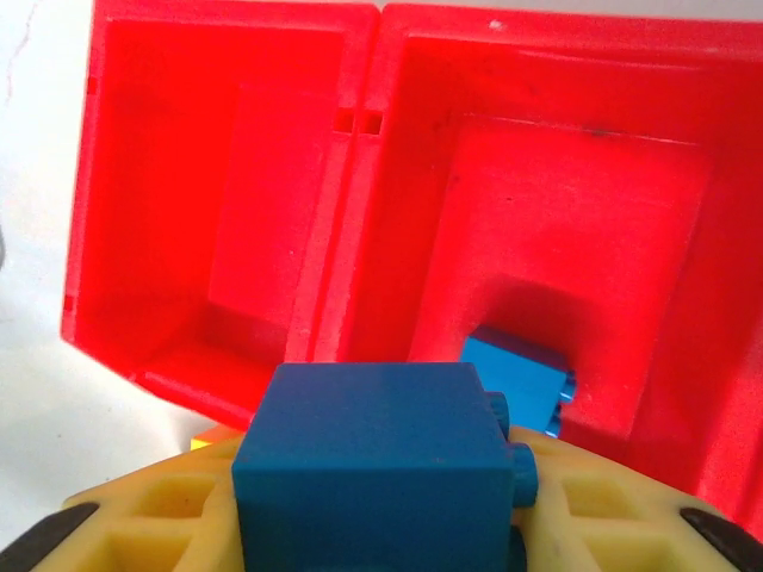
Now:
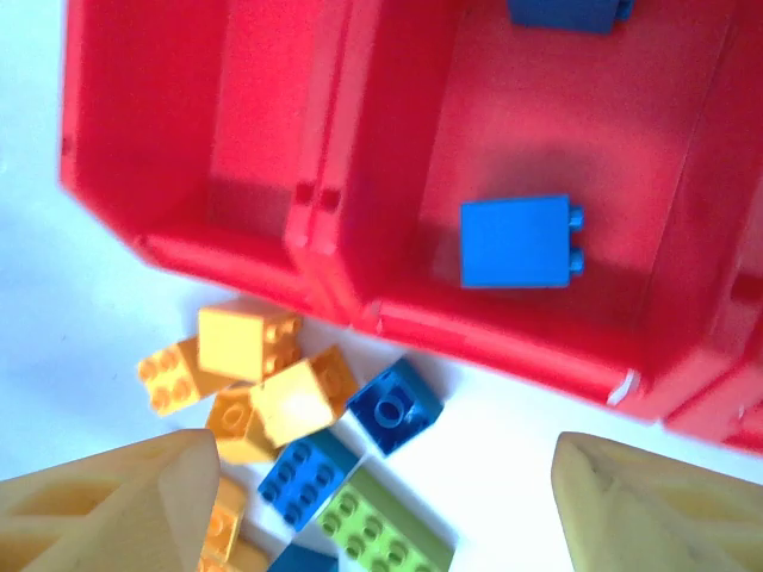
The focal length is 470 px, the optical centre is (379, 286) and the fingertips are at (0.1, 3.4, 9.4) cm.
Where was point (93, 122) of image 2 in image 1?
[94, 279]
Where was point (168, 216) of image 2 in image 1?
[164, 348]
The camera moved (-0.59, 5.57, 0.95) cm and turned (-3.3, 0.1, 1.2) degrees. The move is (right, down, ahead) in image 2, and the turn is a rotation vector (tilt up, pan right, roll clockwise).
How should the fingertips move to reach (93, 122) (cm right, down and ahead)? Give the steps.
Same point in image 1: (94, 279)
Lens distortion: small
Without the rotation = (94, 279) rotated by (3.3, -0.1, -1.2) degrees = (92, 258)
Parallax in y = 258 - 122 = 136 px
Pixels from centre = 258 - 286 = -28 px
Depth = (focal length * move down - pixels from centre * move ahead) / parallax = (470 * 5.57 - (-28) * 0.95) / 136 = (2617.9 - (-26.6)) / 136 = 2644.5 / 136 = 19.4 cm
Right of the camera ~ -11.9 cm
Down from the camera ~ -6.9 cm
From the fingertips = (right, down, depth) - fingertips = (-11.9, -6.9, 19.4) - (0.1, 3.4, 9.4) = (-12.0, -10.3, 10.0) cm
Would closing now pinch that exact spot? no
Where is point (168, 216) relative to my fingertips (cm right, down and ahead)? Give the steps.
Same point in image 1: (164, 348)
Lens distortion: small
Without the rotation = (164, 348) rotated by (3.3, -0.1, -1.2) degrees = (165, 325)
Parallax in y = 325 - 216 = 109 px
Pixels from centre = 325 - 286 = 39 px
Depth = (focal length * move down - pixels from centre * move ahead) / parallax = (470 * 5.57 - 39 * 0.95) / 109 = (2617.9 - 37.05) / 109 = 2580.85 / 109 = 23.7 cm
Right of the camera = (x - centre x) * depth / focal length = (168 - 379) * 23.7 / 470 = -10.6 cm
Down from the camera = (y - centre y) * depth / focal length = (216 - 286) * 23.7 / 470 = -3.5 cm
From the fingertips = (right, down, depth) - fingertips = (-10.6, -3.5, 23.7) - (0.1, 3.4, 9.4) = (-10.7, -6.9, 14.3) cm
Would closing now pinch that exact spot? no
